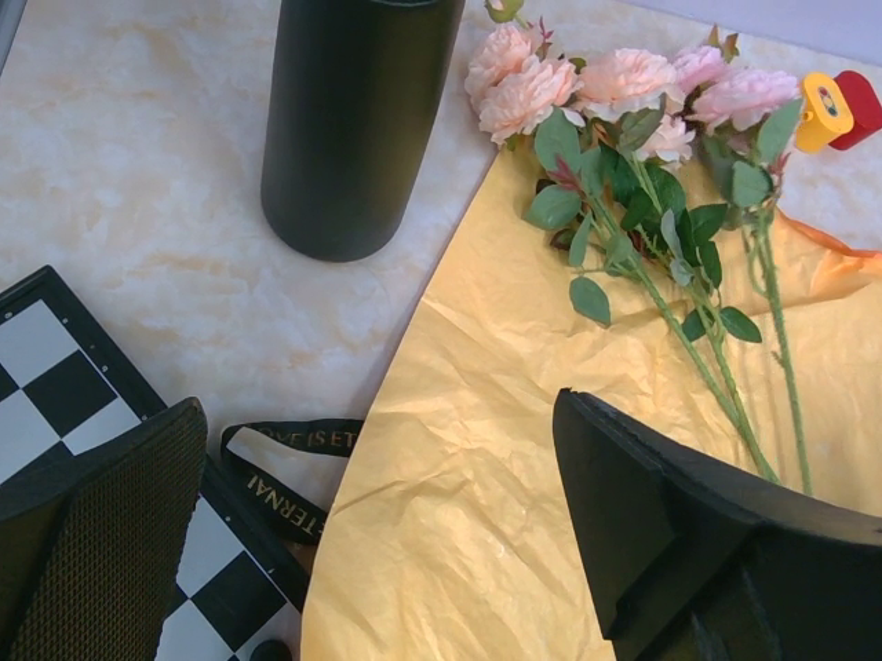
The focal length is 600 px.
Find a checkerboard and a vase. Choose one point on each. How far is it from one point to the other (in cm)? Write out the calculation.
Checkerboard: pixel (18, 389), depth ~ 31.3 cm
Vase: pixel (363, 48), depth ~ 23.9 cm
Offset across the image ~ 23.5 cm
Depth offset = 31.3 - 23.9 = 7.4 cm
Straight-line distance = sqrt(offset across the image**2 + depth offset**2) = sqrt(23.5**2 + 7.4**2) = 24.6 cm
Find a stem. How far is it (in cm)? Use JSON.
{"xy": [761, 216], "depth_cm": 44.7}
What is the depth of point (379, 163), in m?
0.31
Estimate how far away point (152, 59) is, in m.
0.43
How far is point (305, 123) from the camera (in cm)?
29.0
